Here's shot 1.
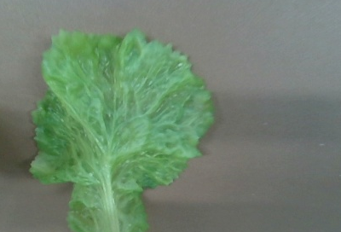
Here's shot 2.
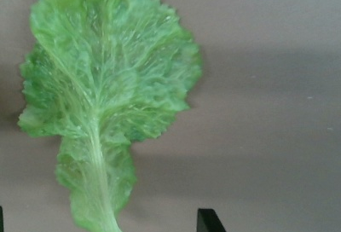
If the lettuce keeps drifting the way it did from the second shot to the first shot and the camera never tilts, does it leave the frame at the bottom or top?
bottom
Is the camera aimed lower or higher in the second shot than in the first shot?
lower
